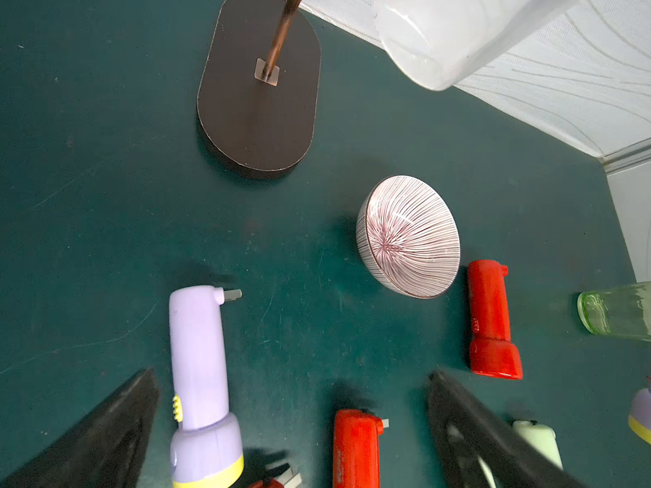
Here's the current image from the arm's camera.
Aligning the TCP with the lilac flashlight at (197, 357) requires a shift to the left.
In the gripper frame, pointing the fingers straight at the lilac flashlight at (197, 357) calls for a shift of 0.07 m to the left and 0.07 m down.
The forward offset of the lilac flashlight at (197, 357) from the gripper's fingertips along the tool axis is 0.07 m.
